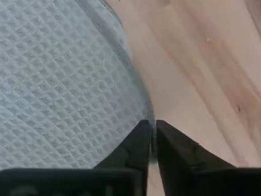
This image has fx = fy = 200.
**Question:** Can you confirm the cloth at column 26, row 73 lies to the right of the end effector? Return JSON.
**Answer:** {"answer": false}

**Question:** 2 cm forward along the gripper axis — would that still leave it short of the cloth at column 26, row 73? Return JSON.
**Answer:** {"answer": true}

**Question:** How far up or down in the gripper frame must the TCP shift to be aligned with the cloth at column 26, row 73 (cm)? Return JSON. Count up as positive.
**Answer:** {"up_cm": 2.1}

